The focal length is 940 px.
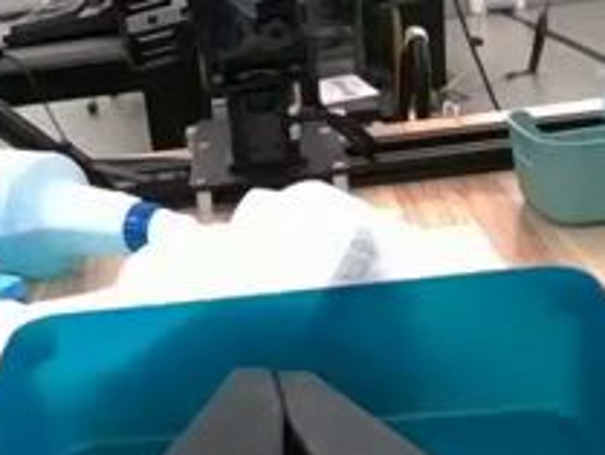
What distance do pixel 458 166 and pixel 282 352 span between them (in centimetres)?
38.3

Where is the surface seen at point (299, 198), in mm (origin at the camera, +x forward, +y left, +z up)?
(567, 4, 17)

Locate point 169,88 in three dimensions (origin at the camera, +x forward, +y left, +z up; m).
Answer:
(1.164, 0.168, 0.172)

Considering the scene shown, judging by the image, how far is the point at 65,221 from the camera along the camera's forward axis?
1.984 feet

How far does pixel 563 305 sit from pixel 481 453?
7.3cm

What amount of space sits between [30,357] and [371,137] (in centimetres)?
44.3

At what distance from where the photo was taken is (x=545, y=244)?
0.62 metres

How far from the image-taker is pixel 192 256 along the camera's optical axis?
0.54 meters

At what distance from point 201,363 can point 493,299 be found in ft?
0.44

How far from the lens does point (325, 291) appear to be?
0.42 meters

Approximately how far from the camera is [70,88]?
1.16 m

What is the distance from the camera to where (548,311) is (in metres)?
0.43

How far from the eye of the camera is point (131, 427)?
1.426ft

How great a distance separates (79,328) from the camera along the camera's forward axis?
0.42 metres

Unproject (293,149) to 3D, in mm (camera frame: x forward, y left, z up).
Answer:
(759, 9, 62)

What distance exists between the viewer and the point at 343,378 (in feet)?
1.42

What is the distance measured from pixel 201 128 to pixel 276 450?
753 millimetres
